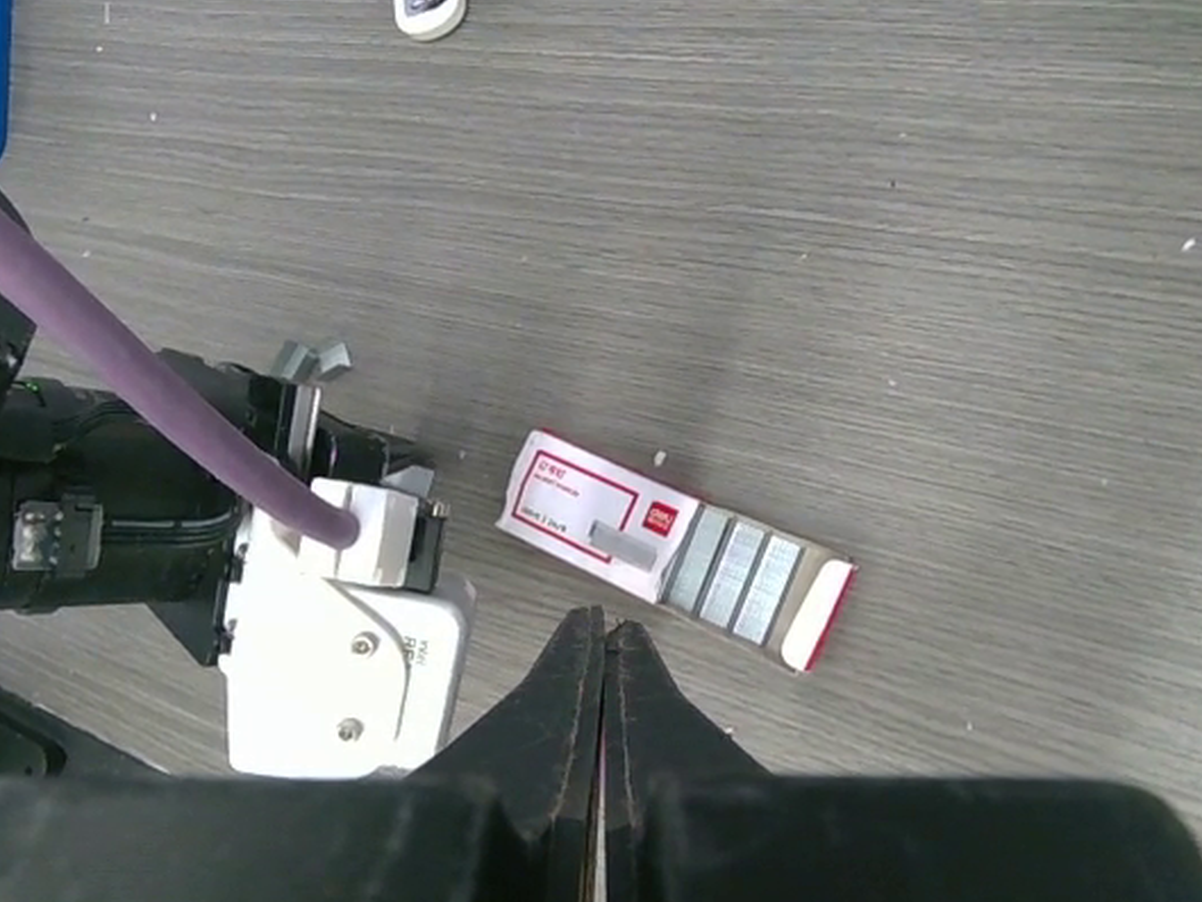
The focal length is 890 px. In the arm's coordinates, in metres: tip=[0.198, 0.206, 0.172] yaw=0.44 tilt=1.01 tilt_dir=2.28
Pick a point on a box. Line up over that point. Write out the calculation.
Box: at (719, 566)
Where the gripper would land: (788, 624)
Error right in the image ≈ -0.024 m
Error up in the image ≈ 0.018 m
Image right, in the arm's axes = (cos(yaw), sin(yaw)) = (cos(0.44), sin(0.44)) = (0.905, 0.426)
Image up, in the arm's axes = (-sin(yaw), cos(yaw)) = (-0.426, 0.905)
Move = error right · image right + error up · image up = -0.024 · (0.905, 0.426) + 0.018 · (-0.426, 0.905) = (-0.029, 0.006) m
New position = tip + move = (0.198, 0.206) + (-0.029, 0.006) = (0.169, 0.212) m
Distance to move = √((-0.029)² + 0.006²) = 0.030 m
Lined up to begin with (within 0.02 m)? 0.030 ≥ 0.02, so no
